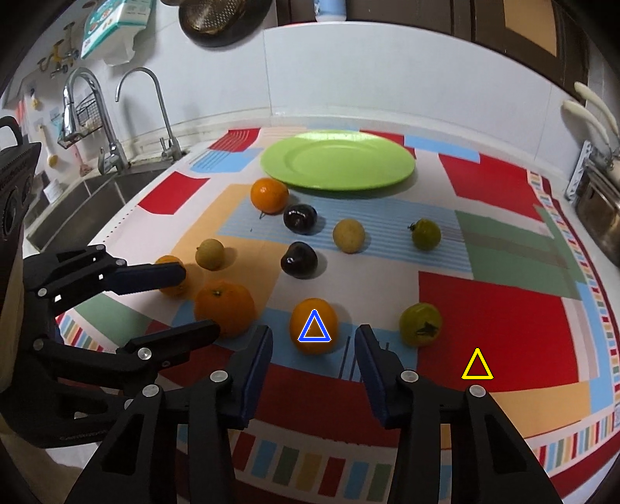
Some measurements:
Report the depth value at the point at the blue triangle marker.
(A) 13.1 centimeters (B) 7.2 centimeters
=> A
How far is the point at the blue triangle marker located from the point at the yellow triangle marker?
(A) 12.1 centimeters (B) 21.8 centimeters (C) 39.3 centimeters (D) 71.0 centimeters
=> A
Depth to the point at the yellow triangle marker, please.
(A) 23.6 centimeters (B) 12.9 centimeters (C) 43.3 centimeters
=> B
